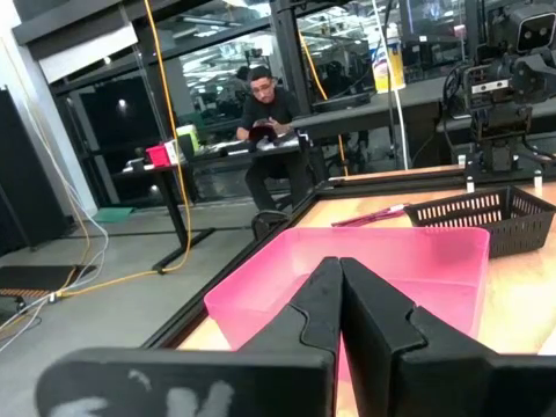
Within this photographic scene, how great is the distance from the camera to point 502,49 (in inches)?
20.72

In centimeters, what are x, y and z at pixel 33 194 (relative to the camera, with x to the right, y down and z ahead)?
(-254.5, -15.0, 399.3)

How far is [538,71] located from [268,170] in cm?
210.4

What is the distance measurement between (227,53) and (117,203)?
7.212 feet

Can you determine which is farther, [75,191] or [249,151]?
[75,191]

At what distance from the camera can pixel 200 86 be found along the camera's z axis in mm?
3657

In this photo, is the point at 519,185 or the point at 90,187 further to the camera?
the point at 90,187

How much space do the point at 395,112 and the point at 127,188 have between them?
3.92m

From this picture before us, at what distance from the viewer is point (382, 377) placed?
2.53 inches

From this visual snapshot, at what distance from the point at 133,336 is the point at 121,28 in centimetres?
266.5

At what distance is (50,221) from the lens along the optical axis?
4137mm

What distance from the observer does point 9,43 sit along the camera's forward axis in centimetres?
370.5

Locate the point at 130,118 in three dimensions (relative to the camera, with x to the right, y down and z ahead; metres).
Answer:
(-1.552, -0.946, 4.021)

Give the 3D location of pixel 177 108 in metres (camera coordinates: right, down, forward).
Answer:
(-1.001, -1.005, 3.814)

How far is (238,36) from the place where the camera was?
3355 mm

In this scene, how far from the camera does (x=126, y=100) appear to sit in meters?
3.95

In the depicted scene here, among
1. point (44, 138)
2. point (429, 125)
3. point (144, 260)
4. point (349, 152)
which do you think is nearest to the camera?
point (429, 125)

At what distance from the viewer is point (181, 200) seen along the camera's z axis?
369.1cm

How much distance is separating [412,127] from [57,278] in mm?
3200

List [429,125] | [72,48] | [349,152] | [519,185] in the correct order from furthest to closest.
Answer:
1. [72,48]
2. [349,152]
3. [429,125]
4. [519,185]

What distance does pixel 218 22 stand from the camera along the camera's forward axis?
11.075 ft

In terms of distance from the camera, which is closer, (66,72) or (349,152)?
(349,152)

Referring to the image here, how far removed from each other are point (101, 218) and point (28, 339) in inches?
88.84
